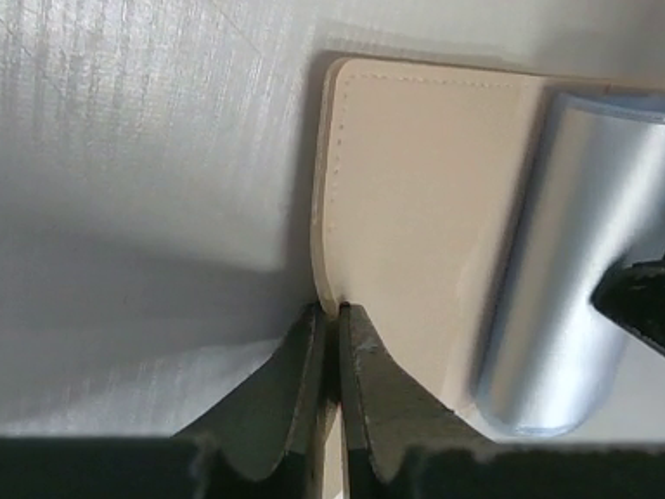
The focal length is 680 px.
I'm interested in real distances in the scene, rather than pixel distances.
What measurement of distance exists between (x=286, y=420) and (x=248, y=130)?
5.7 cm

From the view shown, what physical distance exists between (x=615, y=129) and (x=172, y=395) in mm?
117

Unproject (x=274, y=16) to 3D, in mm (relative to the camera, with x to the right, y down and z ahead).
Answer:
(-10, -40, 116)

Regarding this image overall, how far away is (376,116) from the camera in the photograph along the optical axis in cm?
13.5

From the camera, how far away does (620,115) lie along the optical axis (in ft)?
0.518

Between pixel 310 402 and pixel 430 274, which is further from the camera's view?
pixel 430 274

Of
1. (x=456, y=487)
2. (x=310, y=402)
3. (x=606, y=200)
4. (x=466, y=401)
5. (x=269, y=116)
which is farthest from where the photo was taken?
(x=466, y=401)

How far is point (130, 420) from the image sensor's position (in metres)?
0.129

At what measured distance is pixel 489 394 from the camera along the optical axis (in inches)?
7.91

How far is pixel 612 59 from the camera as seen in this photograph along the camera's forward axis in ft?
0.609

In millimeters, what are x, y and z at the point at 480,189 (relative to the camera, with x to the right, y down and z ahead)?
(37, -15, 167)

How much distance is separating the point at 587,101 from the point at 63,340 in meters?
0.129

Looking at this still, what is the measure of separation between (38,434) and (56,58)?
6.4 centimetres

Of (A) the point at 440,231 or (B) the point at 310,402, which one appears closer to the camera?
(B) the point at 310,402

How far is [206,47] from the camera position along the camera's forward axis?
11.0cm

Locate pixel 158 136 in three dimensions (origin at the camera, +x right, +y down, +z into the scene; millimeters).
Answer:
(-28, -19, 111)

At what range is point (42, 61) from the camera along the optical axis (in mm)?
96

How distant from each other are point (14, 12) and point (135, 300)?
0.051 m

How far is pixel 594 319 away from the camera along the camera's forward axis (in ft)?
0.590

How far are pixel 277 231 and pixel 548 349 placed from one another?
92mm

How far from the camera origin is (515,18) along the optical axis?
154 mm

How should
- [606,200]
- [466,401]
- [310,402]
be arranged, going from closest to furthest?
[310,402] < [606,200] < [466,401]

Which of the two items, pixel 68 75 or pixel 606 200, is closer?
pixel 68 75
